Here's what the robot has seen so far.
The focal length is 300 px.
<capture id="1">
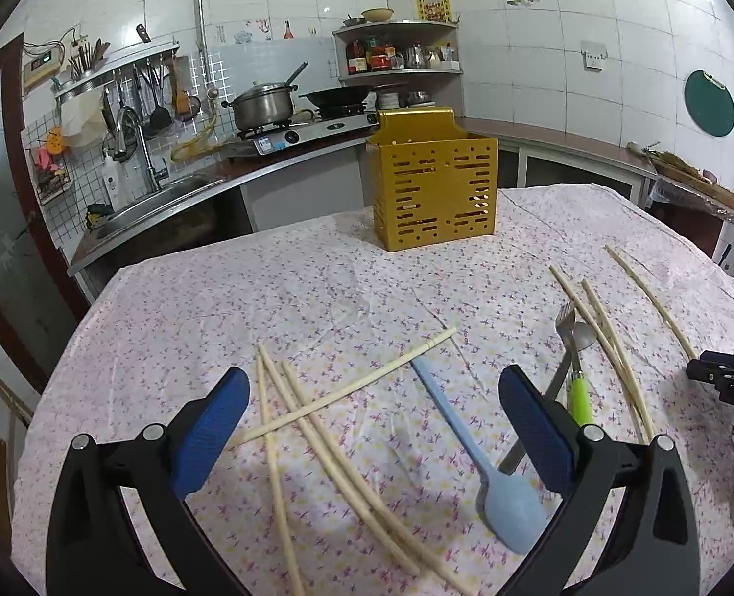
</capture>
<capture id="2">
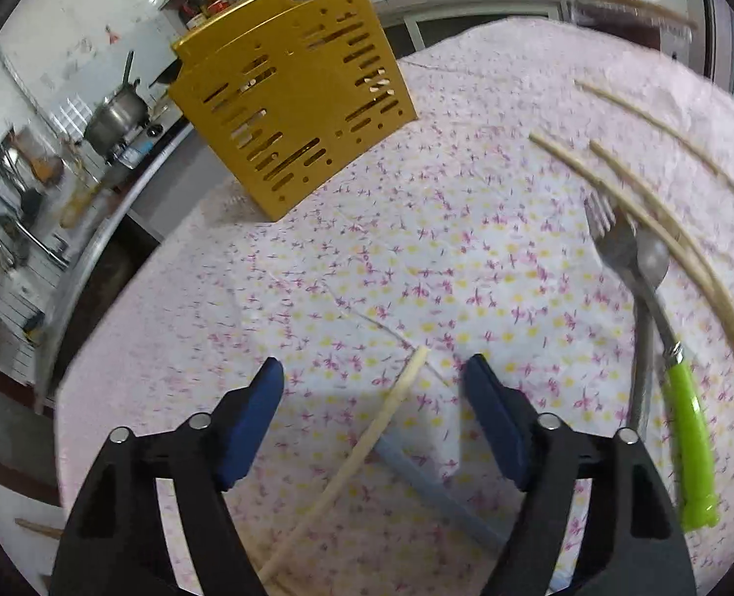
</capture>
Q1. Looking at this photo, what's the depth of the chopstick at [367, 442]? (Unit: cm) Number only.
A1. 11.6

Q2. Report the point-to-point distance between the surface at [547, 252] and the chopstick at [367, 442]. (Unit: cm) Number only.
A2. 11.9

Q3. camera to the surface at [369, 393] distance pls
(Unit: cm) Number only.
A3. 12.7

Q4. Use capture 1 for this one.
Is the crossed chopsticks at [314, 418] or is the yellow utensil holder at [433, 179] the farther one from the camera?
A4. yellow utensil holder

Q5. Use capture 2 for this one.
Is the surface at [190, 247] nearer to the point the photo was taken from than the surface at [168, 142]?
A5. yes

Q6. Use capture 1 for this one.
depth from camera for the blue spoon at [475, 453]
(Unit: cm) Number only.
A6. 16.4

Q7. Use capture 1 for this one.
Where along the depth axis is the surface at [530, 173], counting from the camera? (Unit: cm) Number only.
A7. 103.7

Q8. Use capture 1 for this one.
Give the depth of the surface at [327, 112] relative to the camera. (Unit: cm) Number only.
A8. 120.8

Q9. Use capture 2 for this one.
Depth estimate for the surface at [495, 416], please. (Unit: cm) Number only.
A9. 8.3

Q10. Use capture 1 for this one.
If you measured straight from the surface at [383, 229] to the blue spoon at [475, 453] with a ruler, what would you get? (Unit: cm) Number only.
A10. 27.9

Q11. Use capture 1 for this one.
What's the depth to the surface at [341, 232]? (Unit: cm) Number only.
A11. 41.4

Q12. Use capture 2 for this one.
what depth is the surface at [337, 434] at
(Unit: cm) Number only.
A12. 12.2

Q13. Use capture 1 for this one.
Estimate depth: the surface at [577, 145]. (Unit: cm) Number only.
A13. 88.3

